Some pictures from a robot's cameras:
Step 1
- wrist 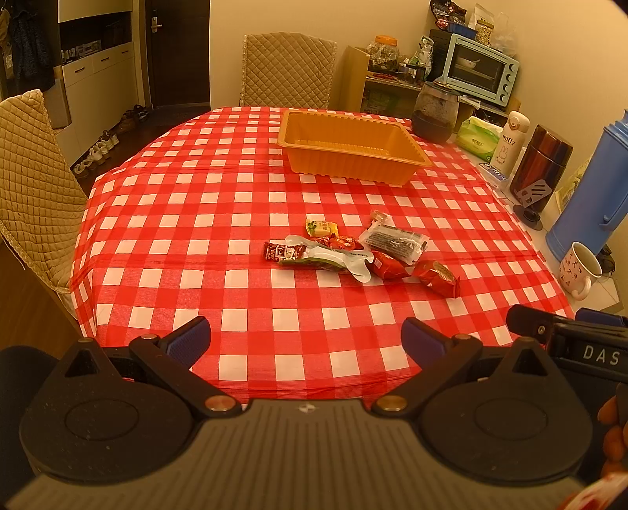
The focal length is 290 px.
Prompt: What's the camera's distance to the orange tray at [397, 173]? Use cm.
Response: Close to 49 cm.

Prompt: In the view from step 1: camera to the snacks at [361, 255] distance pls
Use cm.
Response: I'd estimate 35 cm.

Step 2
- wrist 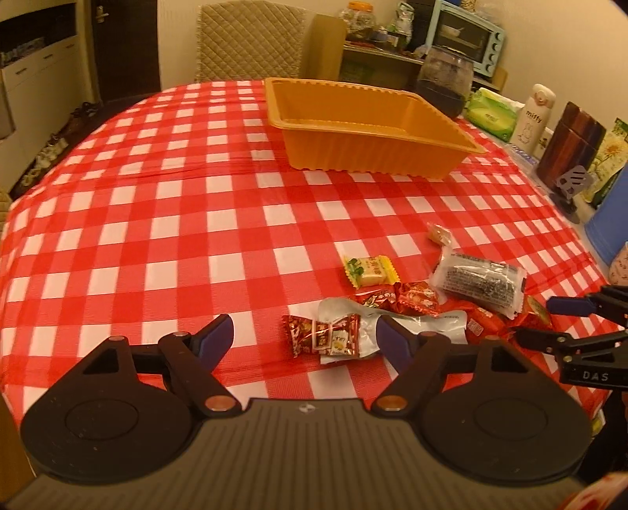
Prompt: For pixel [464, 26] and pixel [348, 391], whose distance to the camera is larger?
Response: Pixel [464, 26] sits farther back.

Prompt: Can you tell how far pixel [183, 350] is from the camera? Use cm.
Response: Close to 8 cm.

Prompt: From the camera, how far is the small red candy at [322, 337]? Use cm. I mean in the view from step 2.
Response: It's 18 cm away.

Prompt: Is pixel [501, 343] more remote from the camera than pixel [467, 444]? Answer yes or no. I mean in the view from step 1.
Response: yes

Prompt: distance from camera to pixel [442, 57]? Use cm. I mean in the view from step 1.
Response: That's 108 cm.

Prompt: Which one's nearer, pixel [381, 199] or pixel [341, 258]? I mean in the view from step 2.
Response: Pretty sure it's pixel [341, 258].

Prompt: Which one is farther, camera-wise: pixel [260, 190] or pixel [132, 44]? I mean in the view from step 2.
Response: Pixel [132, 44] is farther.

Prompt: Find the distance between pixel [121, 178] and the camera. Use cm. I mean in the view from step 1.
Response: That's 46 cm.

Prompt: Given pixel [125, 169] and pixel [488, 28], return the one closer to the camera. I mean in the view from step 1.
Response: It looks like pixel [125, 169] is nearer.

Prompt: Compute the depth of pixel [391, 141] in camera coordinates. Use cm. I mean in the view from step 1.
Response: It's about 62 cm away.

